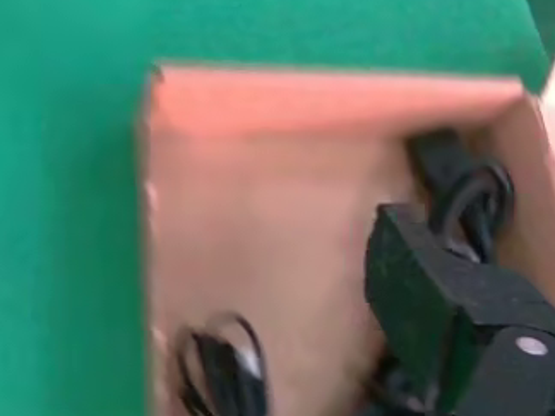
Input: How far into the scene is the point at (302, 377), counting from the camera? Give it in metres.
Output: Close to 0.338 metres.
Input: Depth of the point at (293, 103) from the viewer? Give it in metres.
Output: The camera is 0.361 metres from the point at (293, 103).
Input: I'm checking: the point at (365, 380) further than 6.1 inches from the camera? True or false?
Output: True
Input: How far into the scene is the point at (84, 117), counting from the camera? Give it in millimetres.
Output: Maybe 355 millimetres.
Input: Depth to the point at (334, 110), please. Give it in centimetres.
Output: It's about 37.3 centimetres away.
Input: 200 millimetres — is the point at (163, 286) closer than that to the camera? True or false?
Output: False
